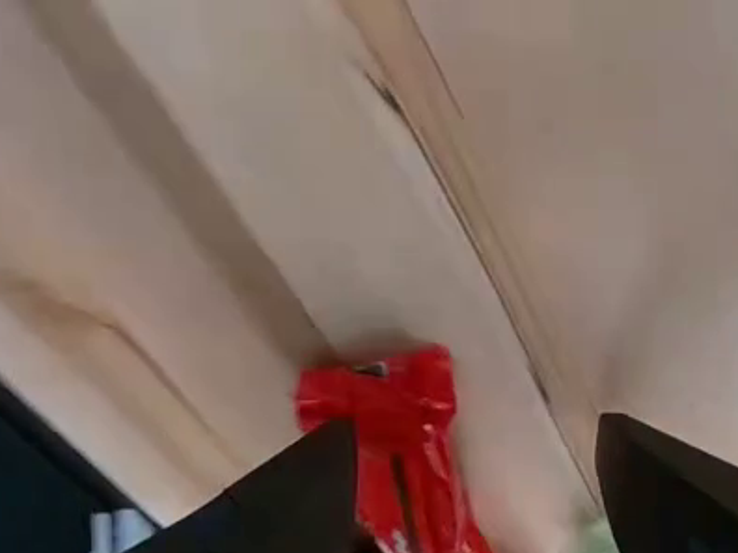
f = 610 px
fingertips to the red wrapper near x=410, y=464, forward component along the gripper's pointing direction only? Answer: 0.6 centimeters
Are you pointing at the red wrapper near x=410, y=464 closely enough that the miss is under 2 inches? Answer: yes
